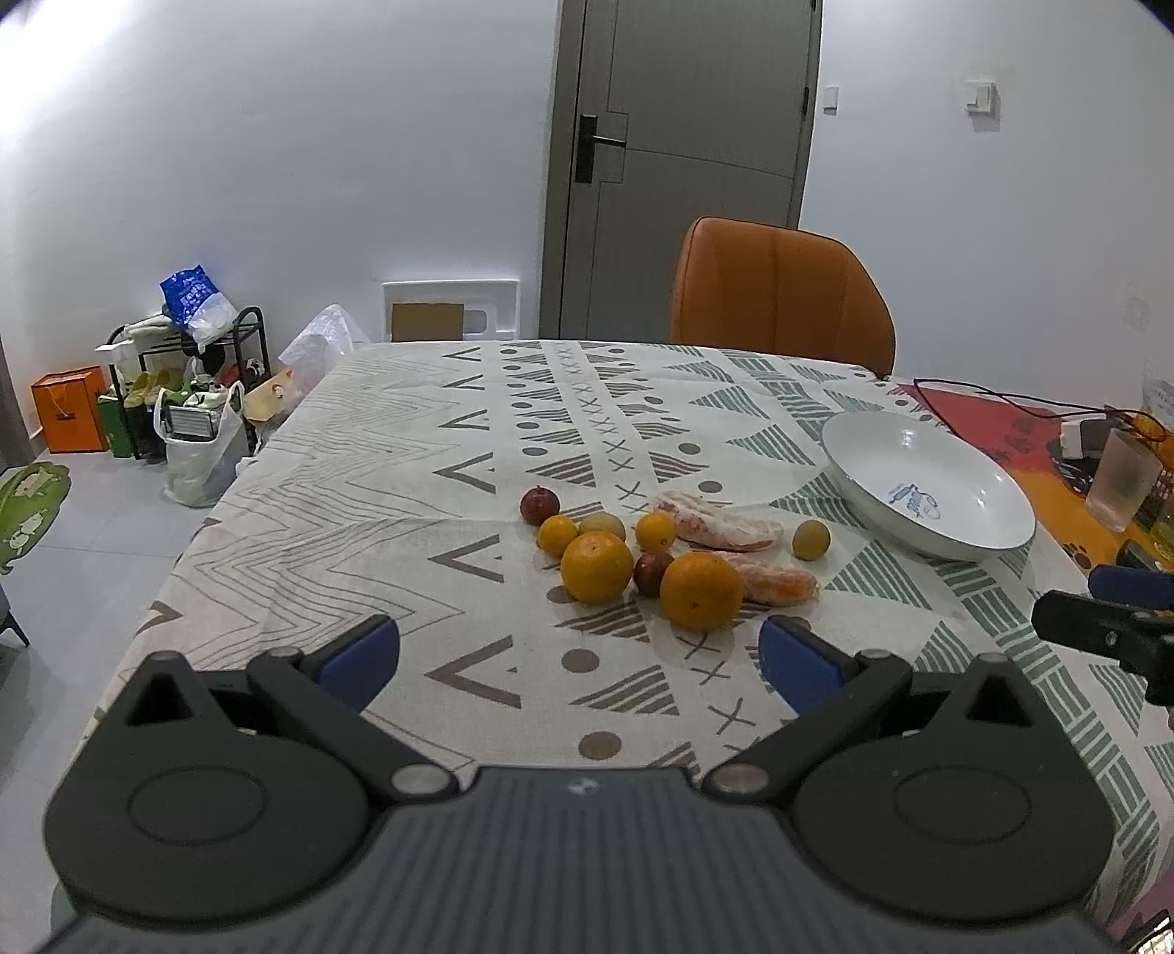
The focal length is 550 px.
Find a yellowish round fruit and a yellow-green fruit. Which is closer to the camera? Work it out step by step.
Yellowish round fruit: pixel (596, 561), depth: about 28.2 cm
Yellow-green fruit: pixel (596, 521), depth: about 32.3 cm
Depths: 28.2 < 32.3
Closer: yellowish round fruit
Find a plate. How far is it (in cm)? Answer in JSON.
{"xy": [915, 481], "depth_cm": 43.0}
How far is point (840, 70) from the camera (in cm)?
124.2
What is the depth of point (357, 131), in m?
1.369
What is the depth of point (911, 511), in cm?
38.9
